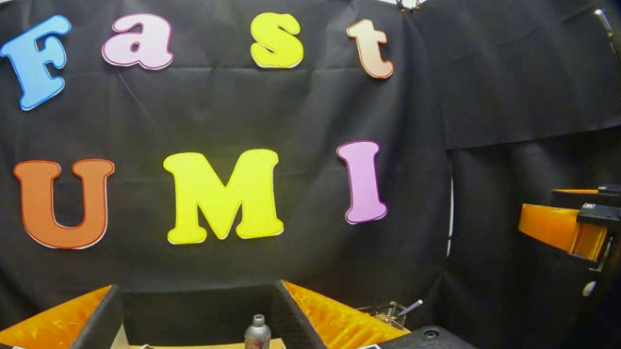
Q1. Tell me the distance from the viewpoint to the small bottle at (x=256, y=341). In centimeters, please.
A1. Estimated at 55.8 centimeters.

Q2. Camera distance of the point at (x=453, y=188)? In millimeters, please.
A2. It's about 1019 millimeters away.

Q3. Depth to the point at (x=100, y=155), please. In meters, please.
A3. Roughly 0.666 meters from the viewpoint.

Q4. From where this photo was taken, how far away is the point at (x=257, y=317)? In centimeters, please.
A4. 60.3 centimeters, roughly.

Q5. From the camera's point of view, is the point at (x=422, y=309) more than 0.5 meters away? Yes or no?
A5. Yes

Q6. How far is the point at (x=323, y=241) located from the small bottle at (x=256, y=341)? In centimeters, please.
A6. roughly 41.5 centimeters

